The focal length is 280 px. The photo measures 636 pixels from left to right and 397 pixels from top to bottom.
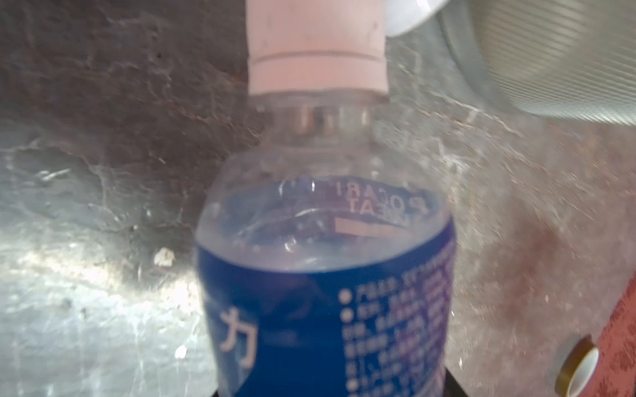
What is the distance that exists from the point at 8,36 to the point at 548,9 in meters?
0.174

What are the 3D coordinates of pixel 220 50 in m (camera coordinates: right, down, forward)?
(-0.035, -0.050, 0.105)

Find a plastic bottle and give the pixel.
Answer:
[326,300]

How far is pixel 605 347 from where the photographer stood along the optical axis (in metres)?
0.463

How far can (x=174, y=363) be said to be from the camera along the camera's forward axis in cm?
12.9

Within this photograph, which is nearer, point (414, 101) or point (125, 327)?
point (125, 327)

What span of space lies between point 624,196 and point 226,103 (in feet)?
1.523

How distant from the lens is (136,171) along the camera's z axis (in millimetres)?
104

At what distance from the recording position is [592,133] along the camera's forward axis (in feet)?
0.800

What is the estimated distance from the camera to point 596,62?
103mm

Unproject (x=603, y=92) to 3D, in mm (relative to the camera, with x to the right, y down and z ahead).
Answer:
(124, -43, 114)

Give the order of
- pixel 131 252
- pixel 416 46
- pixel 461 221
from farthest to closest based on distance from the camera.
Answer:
pixel 461 221, pixel 416 46, pixel 131 252

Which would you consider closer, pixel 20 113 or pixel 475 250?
pixel 20 113

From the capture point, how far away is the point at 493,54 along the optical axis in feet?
0.431

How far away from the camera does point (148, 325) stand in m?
0.120

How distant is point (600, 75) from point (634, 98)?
17 mm

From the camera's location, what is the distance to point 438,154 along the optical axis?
0.544 feet

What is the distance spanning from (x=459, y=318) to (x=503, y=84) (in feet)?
0.563
